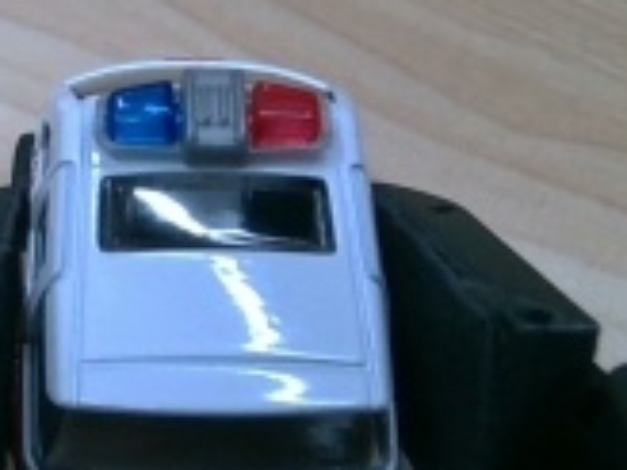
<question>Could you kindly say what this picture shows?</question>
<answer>It shows a close view of a white toy police car between black parts, with a wood-grain surface behind it.</answer>
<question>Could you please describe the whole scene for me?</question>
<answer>A white toy vehicle with a blue and a red light on its roof is seen up close from above. Black parts, probably belonging to the gripper, are on either side of it. Behind them is a light surface with a wood-grain pattern.</answer>
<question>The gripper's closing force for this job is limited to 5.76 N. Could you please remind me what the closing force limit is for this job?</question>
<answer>5.76 N</answer>
<question>How far is the spot at (498, 399) away from the toy police car at (204, 307)?</question>
<answer>Going straight from the spot at (498, 399) to the toy police car at (204, 307) covers 2.5 cm.</answer>
<question>depth from camera for the spot at (349, 212)</question>
<answer>The spot at (349, 212) has a depth from the camera of 8.3 cm.</answer>
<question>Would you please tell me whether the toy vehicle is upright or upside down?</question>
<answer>The toy vehicle is upright, with its roof facing up.</answer>
